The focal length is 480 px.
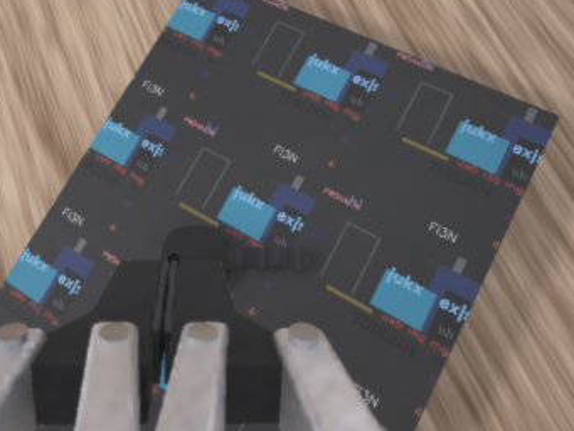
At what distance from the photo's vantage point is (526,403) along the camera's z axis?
6.68 inches

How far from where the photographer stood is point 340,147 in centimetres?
16.9

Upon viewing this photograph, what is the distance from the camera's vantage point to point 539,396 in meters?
0.170

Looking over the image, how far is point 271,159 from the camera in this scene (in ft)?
0.552

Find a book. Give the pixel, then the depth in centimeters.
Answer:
(278, 170), 16.8 centimeters

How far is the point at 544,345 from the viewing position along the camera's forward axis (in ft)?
0.566

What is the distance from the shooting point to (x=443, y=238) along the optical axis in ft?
0.541

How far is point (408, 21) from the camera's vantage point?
0.626 ft
